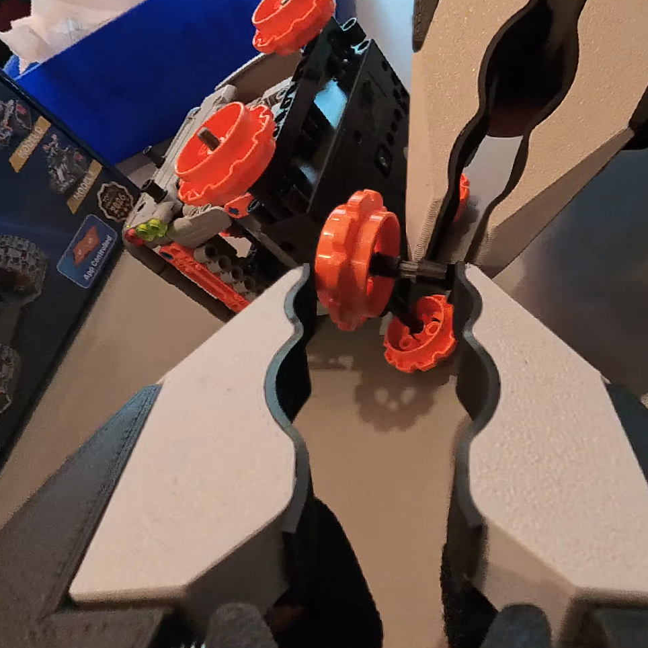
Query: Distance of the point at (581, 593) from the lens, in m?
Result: 0.058 m
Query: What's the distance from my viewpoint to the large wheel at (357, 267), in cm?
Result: 14.3 cm
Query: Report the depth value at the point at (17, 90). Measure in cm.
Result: 39.8 cm
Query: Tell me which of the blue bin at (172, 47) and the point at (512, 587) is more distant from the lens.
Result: the blue bin at (172, 47)
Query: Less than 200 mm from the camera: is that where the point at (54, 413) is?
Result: no
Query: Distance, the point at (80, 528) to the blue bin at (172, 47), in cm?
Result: 44.7 cm
